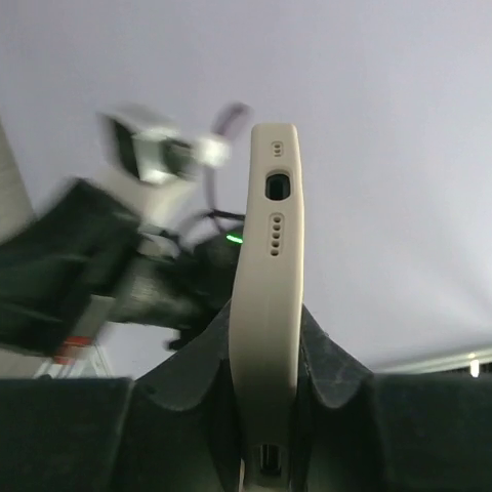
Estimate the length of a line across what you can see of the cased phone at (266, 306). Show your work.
Real size ≈ 1.3 cm
Opposite edges: (230, 304), (300, 309)
Apparent size = √((300 - 230)² + (309 - 304)²) = 70 px
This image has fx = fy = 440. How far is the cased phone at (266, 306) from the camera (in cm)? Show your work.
Distance = focal length × real size / apparent size = 440 × 1.3 / 70 = 8.2 cm
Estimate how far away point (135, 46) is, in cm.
73.3
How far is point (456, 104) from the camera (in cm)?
81.6
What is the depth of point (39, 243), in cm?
25.1
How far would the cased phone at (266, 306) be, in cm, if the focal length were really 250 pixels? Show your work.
Distance = focal length × real size / apparent size = 250 × 1.3 / 70 = 4.6 cm
